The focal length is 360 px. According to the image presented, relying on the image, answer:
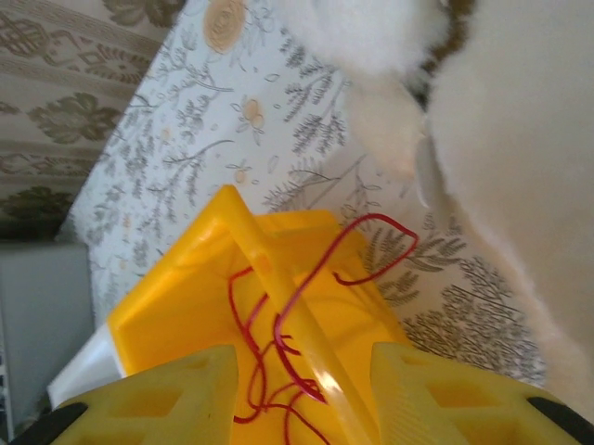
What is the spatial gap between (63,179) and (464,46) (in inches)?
16.76

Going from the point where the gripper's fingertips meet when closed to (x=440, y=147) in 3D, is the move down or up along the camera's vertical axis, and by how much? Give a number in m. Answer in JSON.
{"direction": "up", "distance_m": 0.054}

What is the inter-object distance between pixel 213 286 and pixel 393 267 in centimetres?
9.9

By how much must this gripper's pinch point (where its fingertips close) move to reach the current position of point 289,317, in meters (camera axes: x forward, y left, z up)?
(0.027, 0.005, 0.004)

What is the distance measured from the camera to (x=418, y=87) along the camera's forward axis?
0.106 m

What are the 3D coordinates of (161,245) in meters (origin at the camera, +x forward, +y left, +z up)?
(0.299, 0.115, -0.019)

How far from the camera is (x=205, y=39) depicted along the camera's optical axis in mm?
248

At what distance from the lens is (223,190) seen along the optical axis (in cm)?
13.6

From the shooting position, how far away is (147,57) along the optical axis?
0.302m

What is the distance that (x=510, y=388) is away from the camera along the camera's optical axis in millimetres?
65

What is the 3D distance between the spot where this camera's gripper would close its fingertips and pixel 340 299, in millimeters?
57

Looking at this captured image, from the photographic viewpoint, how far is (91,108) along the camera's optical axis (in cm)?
32.2

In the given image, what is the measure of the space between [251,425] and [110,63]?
289 mm

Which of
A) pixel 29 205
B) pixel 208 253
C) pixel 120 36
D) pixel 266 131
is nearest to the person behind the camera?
pixel 208 253

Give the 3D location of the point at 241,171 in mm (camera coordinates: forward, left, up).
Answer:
(237, 38, 33)

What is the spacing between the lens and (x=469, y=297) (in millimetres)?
159

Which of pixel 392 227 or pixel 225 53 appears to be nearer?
pixel 392 227

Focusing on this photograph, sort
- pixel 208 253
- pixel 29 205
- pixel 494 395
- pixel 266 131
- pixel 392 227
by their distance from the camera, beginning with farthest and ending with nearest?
pixel 29 205
pixel 266 131
pixel 392 227
pixel 208 253
pixel 494 395

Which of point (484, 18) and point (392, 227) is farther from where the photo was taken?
point (392, 227)

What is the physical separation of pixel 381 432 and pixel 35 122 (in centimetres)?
36.0

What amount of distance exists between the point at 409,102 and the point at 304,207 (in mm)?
99

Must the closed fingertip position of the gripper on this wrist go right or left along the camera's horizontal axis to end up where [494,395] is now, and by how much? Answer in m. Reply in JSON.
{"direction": "right", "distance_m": 0.033}

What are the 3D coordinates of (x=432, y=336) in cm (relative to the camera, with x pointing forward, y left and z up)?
(17.0, -6.3, -5.4)

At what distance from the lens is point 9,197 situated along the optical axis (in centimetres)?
37.5

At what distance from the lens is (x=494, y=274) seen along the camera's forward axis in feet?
0.500

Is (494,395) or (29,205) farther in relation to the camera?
(29,205)

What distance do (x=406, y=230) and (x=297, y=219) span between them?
0.053 m
